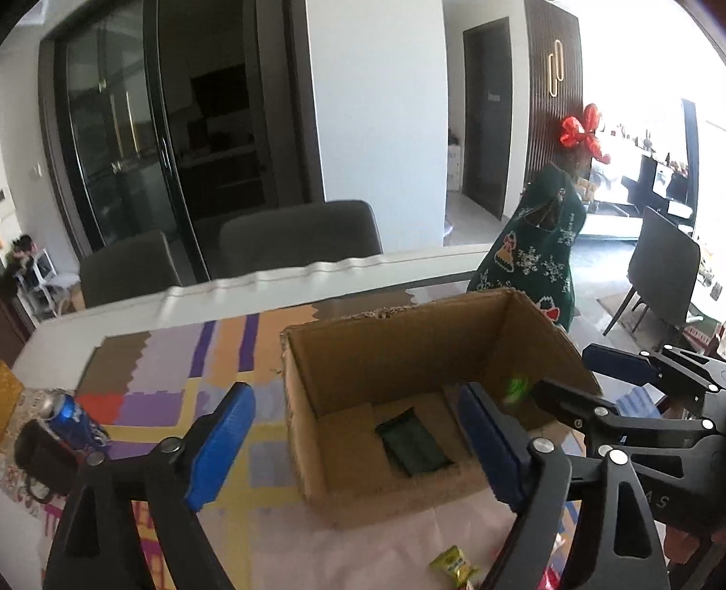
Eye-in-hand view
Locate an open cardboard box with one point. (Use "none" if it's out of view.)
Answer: (383, 355)
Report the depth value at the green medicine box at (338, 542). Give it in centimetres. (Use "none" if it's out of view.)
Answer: none
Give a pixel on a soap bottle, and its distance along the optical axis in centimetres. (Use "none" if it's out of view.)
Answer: none
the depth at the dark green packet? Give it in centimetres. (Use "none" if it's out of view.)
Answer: Close to 28.1cm.
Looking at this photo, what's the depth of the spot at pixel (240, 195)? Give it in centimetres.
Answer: Roughly 266.7cm from the viewpoint.
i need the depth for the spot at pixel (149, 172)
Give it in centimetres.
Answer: I'd estimate 113.4cm.
